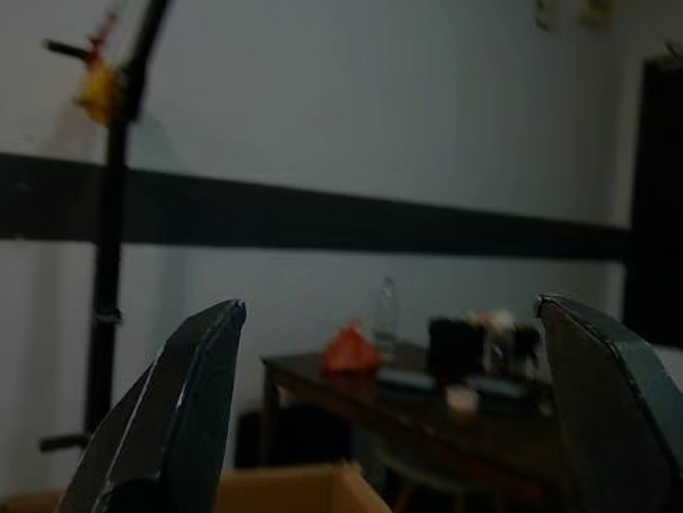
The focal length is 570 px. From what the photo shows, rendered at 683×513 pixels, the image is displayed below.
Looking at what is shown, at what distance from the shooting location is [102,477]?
67mm

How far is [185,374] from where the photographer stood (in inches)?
3.17

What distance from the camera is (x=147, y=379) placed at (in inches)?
3.16

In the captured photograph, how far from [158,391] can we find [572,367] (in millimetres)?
64

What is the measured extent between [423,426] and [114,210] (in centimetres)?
58.3

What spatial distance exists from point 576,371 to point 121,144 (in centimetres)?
87.7

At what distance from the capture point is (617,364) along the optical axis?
0.08 meters

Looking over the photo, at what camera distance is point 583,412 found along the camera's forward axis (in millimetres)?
88

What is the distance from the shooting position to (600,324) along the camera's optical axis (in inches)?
3.50

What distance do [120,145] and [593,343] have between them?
88.0cm

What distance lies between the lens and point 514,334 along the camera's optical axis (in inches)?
47.27

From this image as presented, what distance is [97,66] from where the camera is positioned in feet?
3.07

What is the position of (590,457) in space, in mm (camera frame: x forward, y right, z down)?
(86, 37, 30)

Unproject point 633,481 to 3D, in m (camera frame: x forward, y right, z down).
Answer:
(0.074, 0.038, 0.029)

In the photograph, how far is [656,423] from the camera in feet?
0.23

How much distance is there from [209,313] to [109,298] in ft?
2.70

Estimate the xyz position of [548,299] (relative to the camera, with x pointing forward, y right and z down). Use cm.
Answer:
(10.6, 3.8, 0.8)

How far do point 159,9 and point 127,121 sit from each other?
0.569ft
